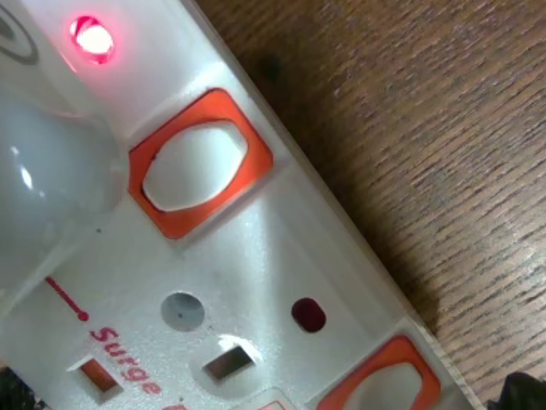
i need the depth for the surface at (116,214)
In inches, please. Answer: about 3.0 in
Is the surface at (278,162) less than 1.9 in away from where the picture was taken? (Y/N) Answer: N
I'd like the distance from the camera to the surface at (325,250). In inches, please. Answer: about 3.2 in
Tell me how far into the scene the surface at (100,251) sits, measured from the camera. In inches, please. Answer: about 3.1 in
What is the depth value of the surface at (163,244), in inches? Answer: about 3.1 in
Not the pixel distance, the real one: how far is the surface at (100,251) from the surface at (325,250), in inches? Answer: about 1.5 in
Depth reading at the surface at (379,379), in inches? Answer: about 3.4 in
